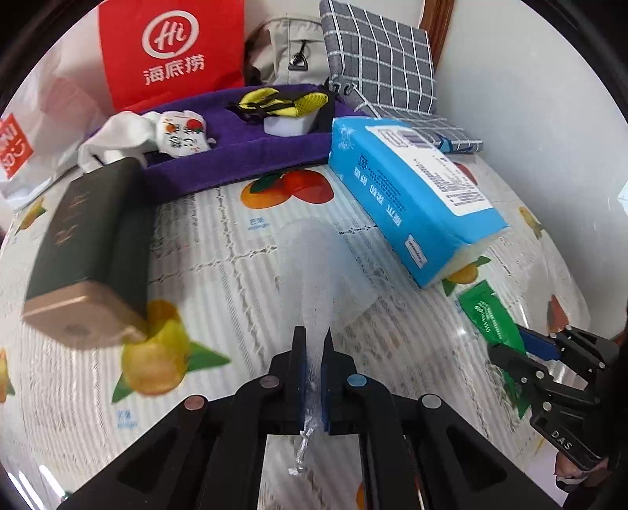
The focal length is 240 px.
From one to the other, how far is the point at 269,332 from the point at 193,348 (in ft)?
0.157

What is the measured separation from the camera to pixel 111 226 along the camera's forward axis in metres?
0.097

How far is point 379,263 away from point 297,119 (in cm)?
18.5

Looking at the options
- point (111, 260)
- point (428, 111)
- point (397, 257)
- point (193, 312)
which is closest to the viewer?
point (111, 260)

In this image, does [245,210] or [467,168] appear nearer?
[245,210]

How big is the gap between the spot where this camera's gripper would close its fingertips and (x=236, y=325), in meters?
0.045

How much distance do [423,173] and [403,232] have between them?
0.151 feet

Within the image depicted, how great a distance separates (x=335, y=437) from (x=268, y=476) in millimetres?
43

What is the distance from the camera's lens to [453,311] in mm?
157

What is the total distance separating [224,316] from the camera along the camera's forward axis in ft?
0.461

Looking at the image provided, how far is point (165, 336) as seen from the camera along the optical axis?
0.418 ft

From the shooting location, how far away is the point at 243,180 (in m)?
0.207

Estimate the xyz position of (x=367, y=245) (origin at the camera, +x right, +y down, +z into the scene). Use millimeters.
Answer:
(45, -21, 183)

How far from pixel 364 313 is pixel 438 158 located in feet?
0.479

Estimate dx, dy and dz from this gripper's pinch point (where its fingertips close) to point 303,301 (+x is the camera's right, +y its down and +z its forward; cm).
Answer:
(-0.3, -1.8, 0.6)

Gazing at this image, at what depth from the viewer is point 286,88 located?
30.2 cm

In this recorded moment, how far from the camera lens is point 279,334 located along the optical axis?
13.8 cm

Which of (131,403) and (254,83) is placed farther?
(254,83)

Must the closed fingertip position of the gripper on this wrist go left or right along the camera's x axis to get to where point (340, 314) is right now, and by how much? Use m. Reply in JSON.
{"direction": "right", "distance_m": 0.019}

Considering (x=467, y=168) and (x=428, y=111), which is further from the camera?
(x=428, y=111)

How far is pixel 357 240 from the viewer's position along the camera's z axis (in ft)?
0.607

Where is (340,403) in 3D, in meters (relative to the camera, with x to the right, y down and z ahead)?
(0.010, 0.043, 0.070)

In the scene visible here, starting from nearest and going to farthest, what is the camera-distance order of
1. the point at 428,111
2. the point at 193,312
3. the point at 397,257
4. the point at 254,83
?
the point at 193,312 < the point at 397,257 < the point at 254,83 < the point at 428,111

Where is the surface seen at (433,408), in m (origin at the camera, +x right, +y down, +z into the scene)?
(0.039, 0.043, 0.060)

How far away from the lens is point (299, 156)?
0.208 metres

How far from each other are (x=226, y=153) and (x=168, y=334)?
14.9 centimetres

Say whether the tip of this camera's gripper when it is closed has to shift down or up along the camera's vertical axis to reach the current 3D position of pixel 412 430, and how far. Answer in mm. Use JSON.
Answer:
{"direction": "down", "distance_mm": 17}
